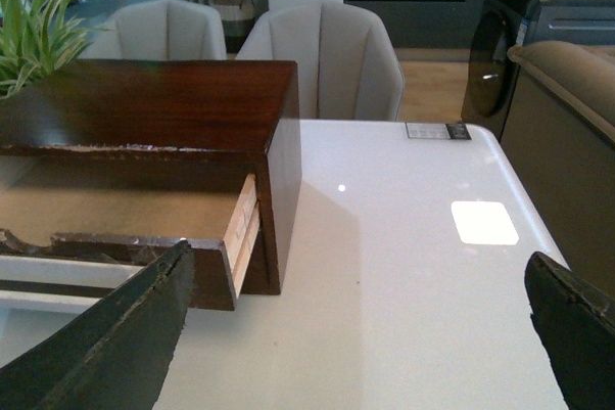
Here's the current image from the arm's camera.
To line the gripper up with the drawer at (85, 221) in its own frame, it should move 0.263 m to the left and 0.190 m down.
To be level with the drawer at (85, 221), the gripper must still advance 0.263 m.
